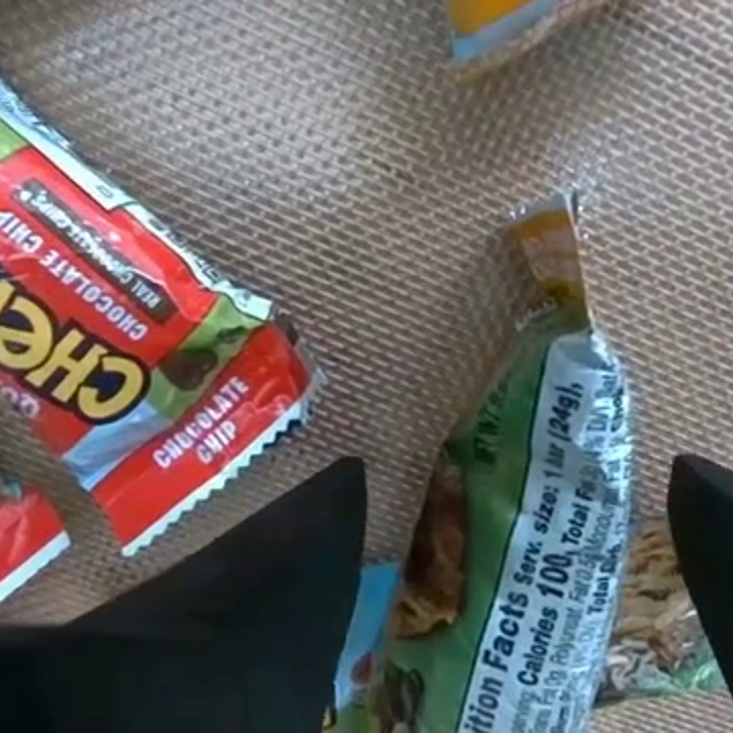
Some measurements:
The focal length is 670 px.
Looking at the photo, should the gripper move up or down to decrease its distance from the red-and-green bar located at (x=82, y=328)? up
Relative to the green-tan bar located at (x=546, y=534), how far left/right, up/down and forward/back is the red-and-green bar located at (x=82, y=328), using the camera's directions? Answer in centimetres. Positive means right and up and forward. (-6.2, 2.7, 0.5)
